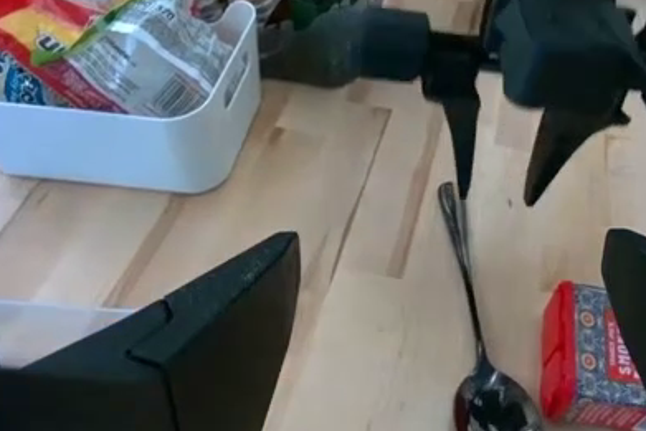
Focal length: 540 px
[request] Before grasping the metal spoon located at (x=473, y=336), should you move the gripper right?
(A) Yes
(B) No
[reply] (A)
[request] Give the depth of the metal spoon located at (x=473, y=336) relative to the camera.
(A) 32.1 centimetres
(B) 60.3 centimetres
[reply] (A)
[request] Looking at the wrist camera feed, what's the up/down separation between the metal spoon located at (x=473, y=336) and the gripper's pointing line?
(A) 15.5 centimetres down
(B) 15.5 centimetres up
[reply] (A)
